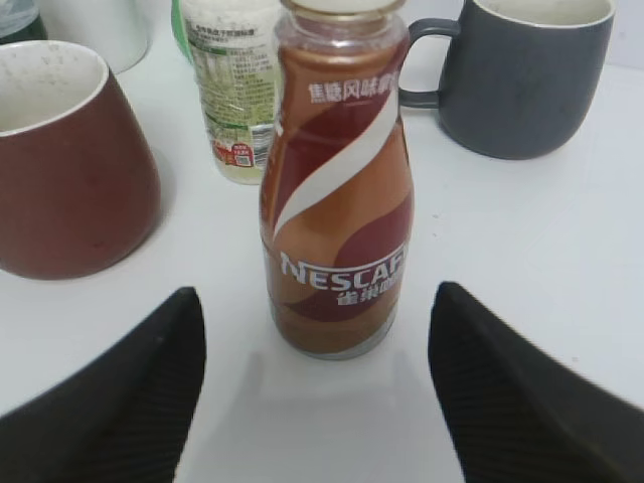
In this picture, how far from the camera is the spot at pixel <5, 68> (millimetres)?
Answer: It's about 230 millimetres away.
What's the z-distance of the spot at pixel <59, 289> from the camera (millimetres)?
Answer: Looks like 231 millimetres.
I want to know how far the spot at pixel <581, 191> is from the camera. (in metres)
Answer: About 0.280 metres from the camera.
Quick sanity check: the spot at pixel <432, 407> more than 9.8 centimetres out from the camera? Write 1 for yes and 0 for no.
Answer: 1
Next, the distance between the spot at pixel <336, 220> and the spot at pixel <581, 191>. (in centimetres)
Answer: Close to 19.3 centimetres.
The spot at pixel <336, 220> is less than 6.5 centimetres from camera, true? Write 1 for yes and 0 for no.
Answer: 0
